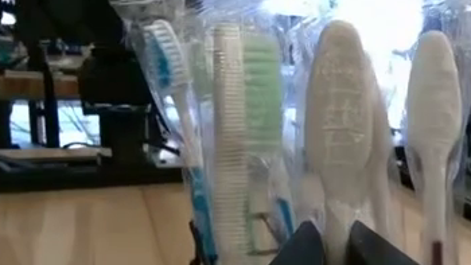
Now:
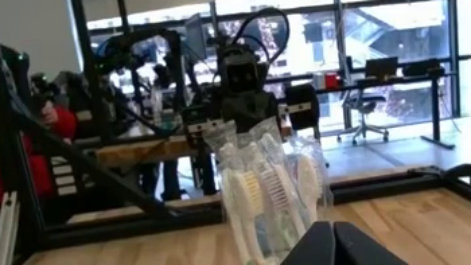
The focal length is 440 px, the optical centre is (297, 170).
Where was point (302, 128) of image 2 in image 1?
hidden
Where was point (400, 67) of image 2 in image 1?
hidden
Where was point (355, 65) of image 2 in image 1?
hidden
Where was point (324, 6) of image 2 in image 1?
out of view
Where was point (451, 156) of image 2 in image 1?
hidden
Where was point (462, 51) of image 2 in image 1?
hidden
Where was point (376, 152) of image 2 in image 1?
hidden
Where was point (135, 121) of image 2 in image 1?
out of view
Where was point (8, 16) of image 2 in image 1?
out of view
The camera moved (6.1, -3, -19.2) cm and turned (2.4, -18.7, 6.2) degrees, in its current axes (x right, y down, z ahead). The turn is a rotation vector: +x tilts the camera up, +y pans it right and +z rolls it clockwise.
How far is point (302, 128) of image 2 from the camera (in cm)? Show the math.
Match in image 1: hidden, so can't triangulate
Depth ≈ 60.9 cm
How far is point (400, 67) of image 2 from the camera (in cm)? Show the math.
Match in image 1: hidden, so can't triangulate
Depth ≈ 431.7 cm
